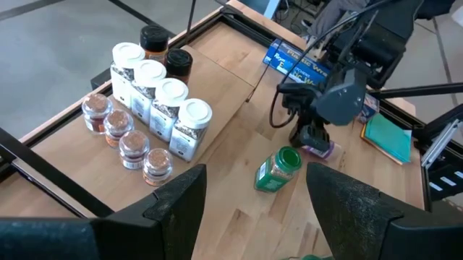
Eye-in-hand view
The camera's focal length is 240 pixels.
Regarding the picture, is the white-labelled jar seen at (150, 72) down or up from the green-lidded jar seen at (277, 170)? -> Up.
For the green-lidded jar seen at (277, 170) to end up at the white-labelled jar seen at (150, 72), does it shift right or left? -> Left.
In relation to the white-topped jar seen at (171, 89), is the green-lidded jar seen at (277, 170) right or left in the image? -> Right.
